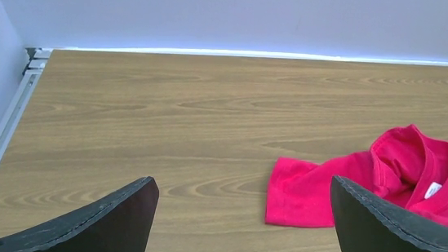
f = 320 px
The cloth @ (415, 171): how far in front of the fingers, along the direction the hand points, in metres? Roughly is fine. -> 0.15 metres
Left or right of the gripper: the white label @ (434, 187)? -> right
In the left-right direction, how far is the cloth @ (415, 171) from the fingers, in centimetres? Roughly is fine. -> right 21 centimetres
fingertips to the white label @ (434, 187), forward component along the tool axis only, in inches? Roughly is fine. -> 5 inches
